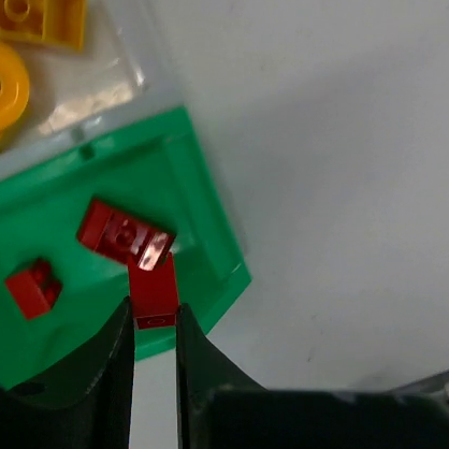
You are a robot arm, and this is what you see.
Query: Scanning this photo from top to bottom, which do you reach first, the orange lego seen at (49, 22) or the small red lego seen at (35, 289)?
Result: the orange lego
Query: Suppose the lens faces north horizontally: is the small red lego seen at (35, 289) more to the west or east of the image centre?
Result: west
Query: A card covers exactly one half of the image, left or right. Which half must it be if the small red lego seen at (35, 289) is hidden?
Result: left
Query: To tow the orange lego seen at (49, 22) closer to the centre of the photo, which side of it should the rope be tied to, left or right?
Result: right
